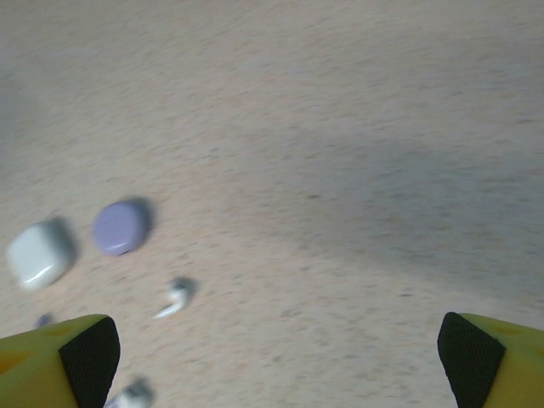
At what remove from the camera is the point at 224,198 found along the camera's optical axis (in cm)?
29.5

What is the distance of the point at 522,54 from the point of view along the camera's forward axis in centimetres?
29.4

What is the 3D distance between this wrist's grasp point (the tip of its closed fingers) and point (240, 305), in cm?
16.9

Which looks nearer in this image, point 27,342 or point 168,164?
point 27,342

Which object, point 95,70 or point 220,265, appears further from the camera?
point 95,70

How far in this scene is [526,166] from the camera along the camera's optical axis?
0.834 feet

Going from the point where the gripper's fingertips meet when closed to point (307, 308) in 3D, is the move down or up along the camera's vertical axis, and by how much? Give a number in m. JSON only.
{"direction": "down", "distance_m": 0.039}

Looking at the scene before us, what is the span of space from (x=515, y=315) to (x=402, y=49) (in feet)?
0.825

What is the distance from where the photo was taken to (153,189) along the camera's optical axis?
31.5 cm

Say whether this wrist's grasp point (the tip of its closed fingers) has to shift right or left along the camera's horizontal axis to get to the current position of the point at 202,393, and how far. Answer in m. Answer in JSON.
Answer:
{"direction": "left", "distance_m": 0.052}

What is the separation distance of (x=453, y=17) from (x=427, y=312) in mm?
289

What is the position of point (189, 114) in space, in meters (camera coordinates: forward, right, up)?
(0.343, -0.086, 0.096)

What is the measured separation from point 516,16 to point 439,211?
0.716 ft

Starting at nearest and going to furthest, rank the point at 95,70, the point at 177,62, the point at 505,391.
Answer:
the point at 505,391 < the point at 177,62 < the point at 95,70

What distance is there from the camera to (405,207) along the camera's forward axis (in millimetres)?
260

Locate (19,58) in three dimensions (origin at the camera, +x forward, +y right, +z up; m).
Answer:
(0.445, -0.343, 0.202)

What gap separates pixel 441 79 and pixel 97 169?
344 millimetres

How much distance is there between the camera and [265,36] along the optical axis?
367mm

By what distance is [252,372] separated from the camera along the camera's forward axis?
234mm

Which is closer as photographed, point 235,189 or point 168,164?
point 235,189

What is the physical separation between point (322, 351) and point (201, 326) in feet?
0.306

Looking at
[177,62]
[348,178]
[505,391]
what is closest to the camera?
[505,391]

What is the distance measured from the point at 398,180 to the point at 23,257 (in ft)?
1.078

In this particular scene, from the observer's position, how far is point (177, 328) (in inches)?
10.13

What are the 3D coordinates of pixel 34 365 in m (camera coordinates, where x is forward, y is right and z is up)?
(0.064, -0.046, -0.030)

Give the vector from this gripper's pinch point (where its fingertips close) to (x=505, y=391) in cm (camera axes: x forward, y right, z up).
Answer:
(-2.5, 4.6, -0.3)

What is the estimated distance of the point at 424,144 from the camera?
0.278 metres
